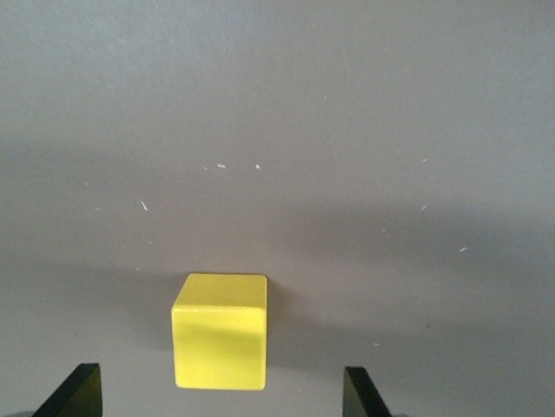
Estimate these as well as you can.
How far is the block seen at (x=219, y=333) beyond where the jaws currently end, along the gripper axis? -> Approx. 5.8 centimetres.
